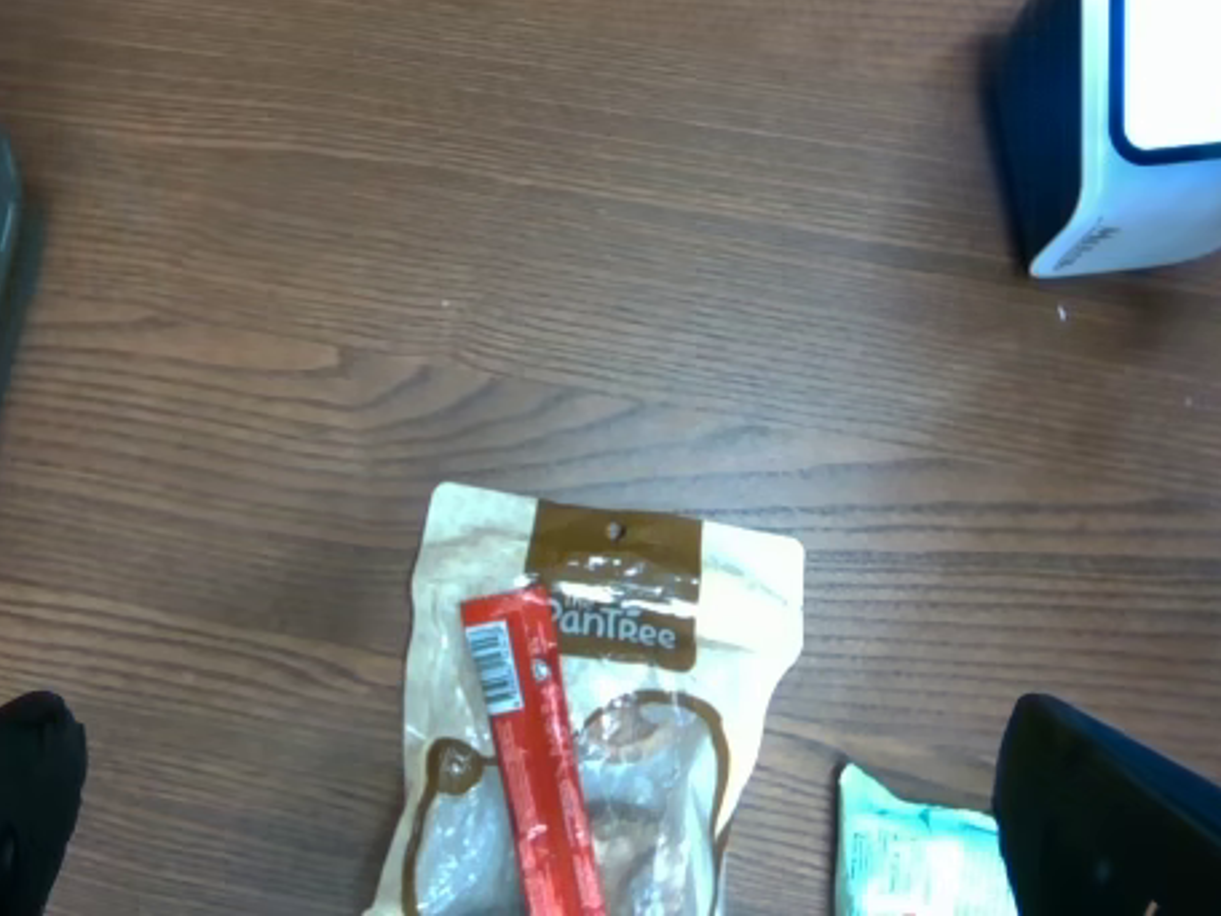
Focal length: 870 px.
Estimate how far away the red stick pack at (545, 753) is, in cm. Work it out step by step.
Real size ~ 2.7 cm
Edge pixels: (502, 763), (575, 748)
Size in the image = sqrt((575 - 502)**2 + (763 - 748)**2) = 75 px
Depth = focal length * real size / size in the image = 870 * 2.7 / 75 = 31.3 cm
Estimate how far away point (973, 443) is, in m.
0.373
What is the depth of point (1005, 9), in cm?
40.9
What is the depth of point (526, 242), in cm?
38.6
